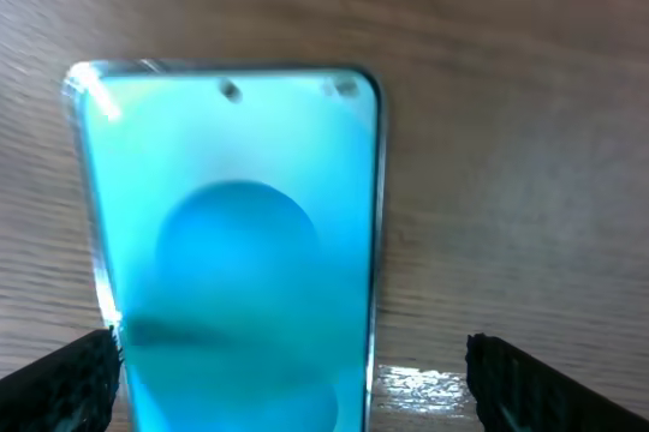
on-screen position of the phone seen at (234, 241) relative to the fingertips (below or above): above
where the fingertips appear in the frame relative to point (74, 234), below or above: below
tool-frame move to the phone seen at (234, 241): left by 16 mm; up by 23 mm; forward by 15 mm
